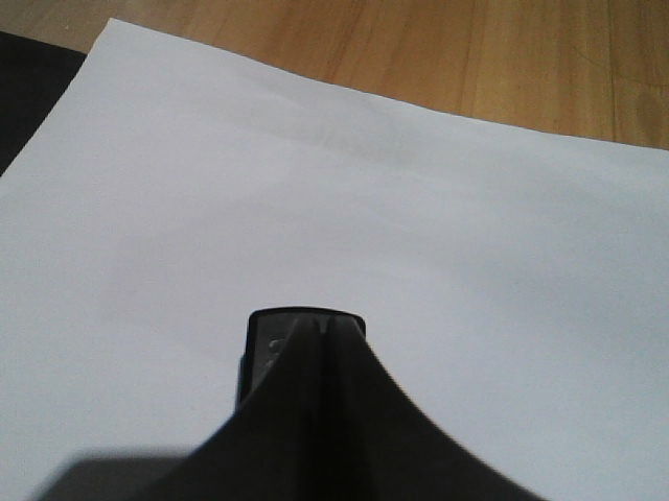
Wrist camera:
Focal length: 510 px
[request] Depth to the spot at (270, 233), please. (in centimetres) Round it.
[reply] 23
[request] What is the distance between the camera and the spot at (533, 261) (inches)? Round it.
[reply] 9
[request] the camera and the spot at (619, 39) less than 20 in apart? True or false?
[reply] True.
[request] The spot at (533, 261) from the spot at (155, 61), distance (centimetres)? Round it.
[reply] 22
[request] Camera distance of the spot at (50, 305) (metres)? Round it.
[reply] 0.21
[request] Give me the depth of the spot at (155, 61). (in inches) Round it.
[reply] 11
